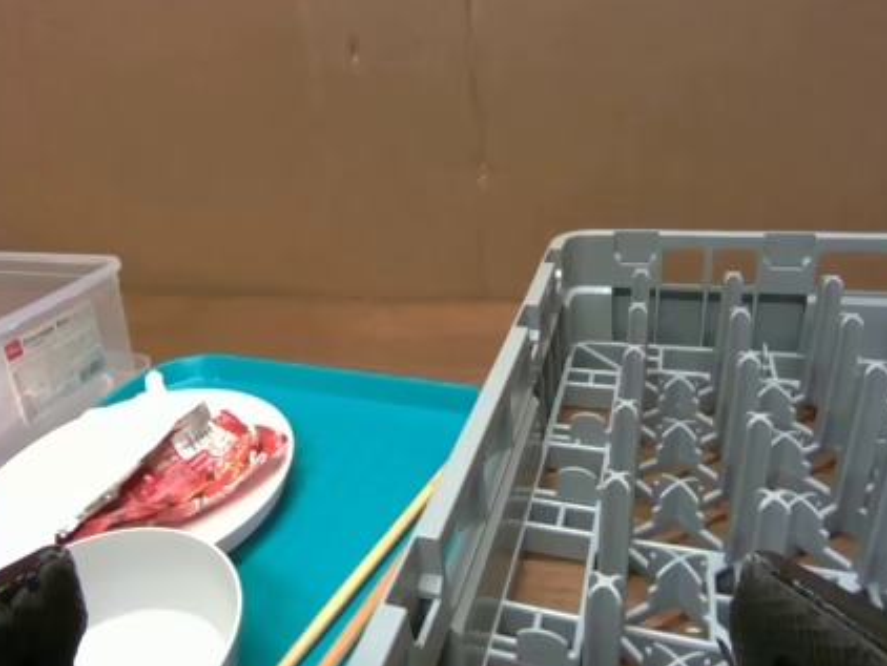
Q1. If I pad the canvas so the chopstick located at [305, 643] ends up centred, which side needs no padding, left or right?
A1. right

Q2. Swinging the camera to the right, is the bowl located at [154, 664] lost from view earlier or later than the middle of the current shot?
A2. earlier

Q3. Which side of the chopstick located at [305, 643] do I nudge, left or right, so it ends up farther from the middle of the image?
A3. right

